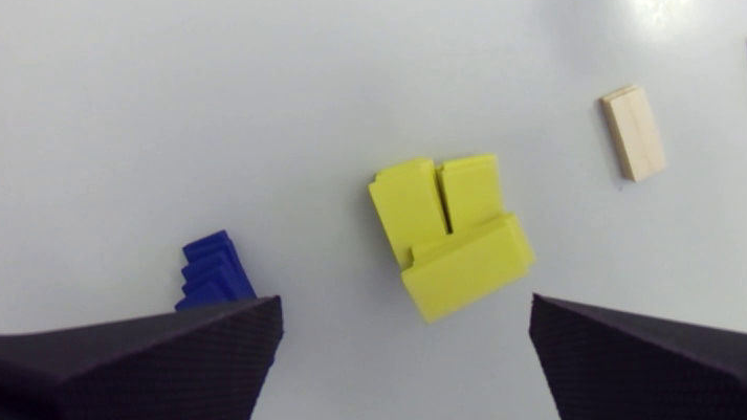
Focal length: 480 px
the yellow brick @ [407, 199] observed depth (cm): 17.6
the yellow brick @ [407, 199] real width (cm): 2.3
